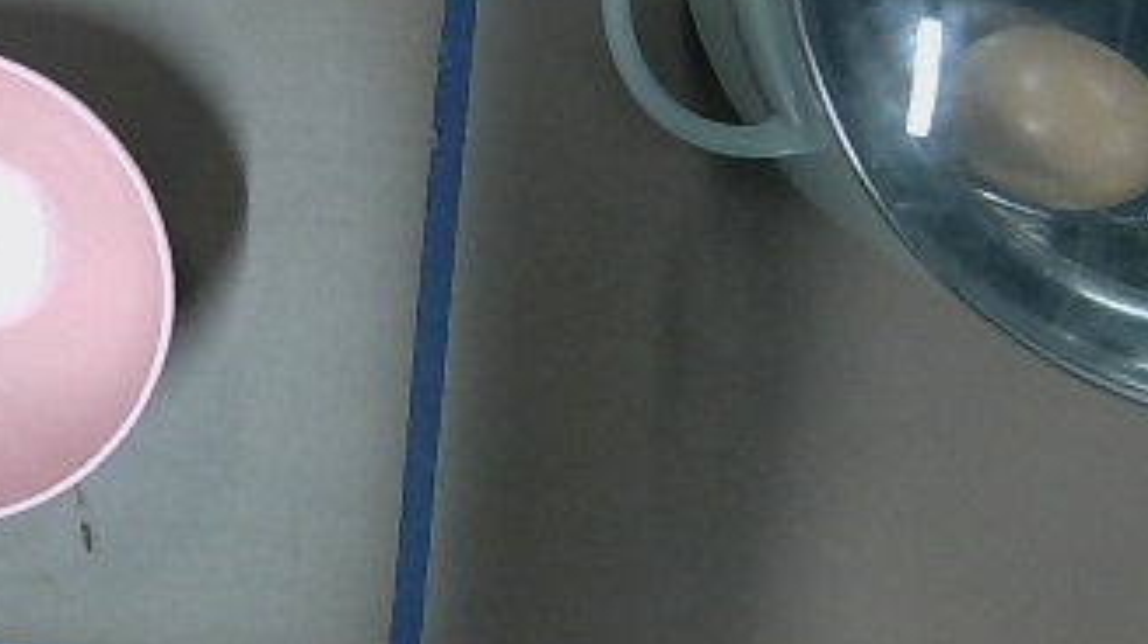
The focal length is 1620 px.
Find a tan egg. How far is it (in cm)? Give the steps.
Location: (1055, 120)
Endpoints: (1062, 29), (1062, 208)
Span in the image = 208 - 29 = 179 px
Real span ≈ 4.5 cm
Depth = focal length · real span / span in the image = 1620 · 4.5 / 179 = 40.7 cm
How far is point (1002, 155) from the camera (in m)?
0.41
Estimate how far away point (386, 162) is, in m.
0.48
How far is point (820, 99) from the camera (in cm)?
34.5
